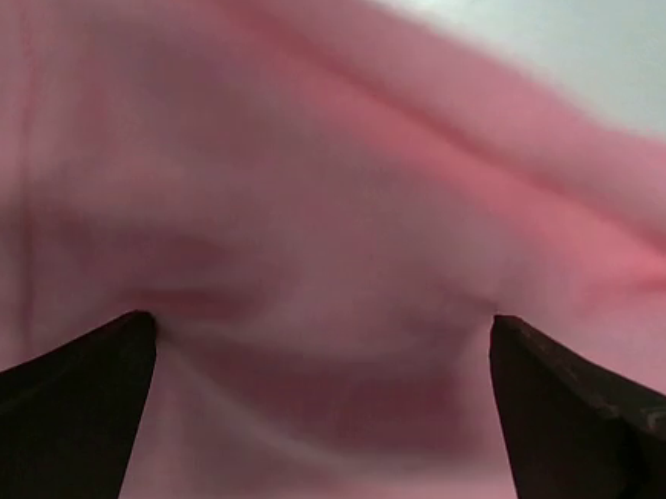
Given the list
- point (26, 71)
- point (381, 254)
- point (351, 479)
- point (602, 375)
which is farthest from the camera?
point (351, 479)

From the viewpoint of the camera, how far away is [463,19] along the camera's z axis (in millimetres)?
136

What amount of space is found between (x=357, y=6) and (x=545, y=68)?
0.047 meters

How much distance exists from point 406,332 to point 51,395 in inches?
3.61

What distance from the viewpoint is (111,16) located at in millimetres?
126

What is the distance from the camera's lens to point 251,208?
0.475 feet

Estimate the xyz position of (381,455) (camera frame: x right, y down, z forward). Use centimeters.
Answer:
(1.4, 6.1, 17.6)

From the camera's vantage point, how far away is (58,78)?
0.424 feet

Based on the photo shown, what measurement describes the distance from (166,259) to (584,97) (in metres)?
0.109

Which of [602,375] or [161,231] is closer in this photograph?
[602,375]

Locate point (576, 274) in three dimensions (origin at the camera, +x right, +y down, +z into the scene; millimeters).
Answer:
(67, 7, 163)

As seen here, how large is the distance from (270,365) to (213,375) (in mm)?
15

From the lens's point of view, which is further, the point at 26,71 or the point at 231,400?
the point at 231,400

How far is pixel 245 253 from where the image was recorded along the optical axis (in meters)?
0.148

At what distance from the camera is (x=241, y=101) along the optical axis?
0.136 m

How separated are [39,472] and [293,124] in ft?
0.284

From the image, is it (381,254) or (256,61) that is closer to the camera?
(256,61)

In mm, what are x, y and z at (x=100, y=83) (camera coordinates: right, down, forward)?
(-50, -36, 131)

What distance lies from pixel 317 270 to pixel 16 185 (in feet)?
0.237

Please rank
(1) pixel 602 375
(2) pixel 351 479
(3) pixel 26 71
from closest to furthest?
1. (1) pixel 602 375
2. (3) pixel 26 71
3. (2) pixel 351 479

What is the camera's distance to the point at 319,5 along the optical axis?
0.430 feet

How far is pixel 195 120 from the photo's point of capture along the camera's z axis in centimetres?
13.6

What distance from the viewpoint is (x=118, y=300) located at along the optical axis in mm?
148
